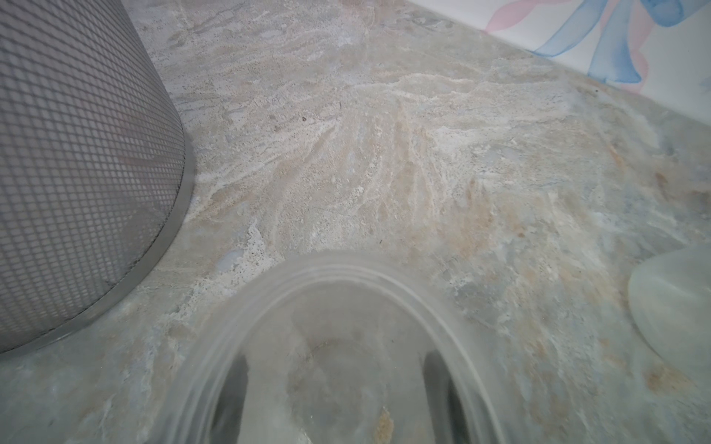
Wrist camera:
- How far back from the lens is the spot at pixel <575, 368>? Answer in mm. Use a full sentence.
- From the viewpoint of this photo, the spot at pixel <575, 368> is 169 millimetres away.
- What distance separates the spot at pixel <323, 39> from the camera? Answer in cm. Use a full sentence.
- In camera coordinates, the spot at pixel <323, 39> has a depth of 28.1 centimetres.
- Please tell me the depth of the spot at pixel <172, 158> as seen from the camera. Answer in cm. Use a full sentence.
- From the lens, the spot at pixel <172, 158> is about 16.6 centimetres away.
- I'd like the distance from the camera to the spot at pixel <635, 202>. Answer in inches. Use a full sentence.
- Along the camera's viewing axis, the spot at pixel <635, 202> is 9.0 inches out.
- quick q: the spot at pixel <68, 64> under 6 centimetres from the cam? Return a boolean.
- False
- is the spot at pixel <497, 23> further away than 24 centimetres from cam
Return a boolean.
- True
